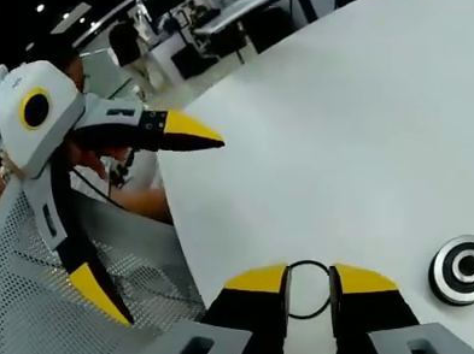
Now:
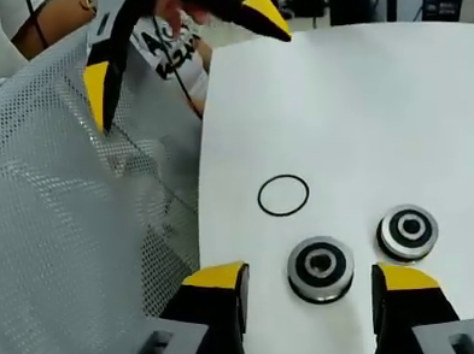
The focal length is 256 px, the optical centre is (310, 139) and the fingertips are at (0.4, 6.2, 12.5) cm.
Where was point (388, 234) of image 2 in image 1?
[442, 278]
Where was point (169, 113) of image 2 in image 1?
[145, 243]
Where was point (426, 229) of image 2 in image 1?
out of view
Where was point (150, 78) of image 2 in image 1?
[111, 220]
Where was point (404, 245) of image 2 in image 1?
[461, 289]
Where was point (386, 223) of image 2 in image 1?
[439, 265]
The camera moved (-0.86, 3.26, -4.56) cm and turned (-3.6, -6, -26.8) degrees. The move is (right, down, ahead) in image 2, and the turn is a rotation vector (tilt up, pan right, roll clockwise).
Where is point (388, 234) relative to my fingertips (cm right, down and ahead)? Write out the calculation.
Same point in image 1: (442, 278)
Lens distortion: too large to triangulate
Depth ≈ 15.6 cm
Right of the camera ≈ 5.2 cm
Down from the camera ≈ 6.3 cm
Offset = (right, down, depth) − fingertips = (5.2, 6.3, 15.6) − (0.4, 6.2, 12.5) = (4.8, 0.1, 3.1) cm
Would closing now pinch that exact spot? no
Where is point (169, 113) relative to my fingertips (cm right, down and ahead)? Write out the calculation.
Same point in image 1: (145, 243)
Lens distortion: too large to triangulate
Depth ≈ 26.7 cm
Right of the camera ≈ -16.6 cm
Down from the camera ≈ -3.1 cm
Offset = (right, down, depth) − fingertips = (-16.6, -3.1, 26.7) − (0.4, 6.2, 12.5) = (-17.0, -9.3, 14.2) cm
Would closing now pinch that exact spot? no
